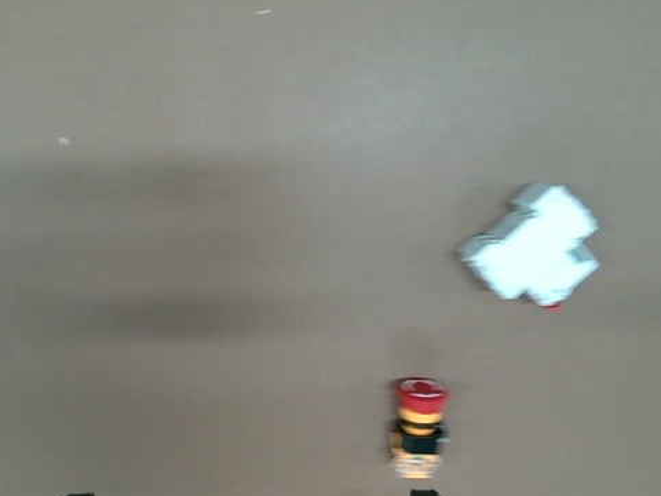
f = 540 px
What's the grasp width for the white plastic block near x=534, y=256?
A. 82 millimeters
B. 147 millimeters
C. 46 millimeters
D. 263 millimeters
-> A
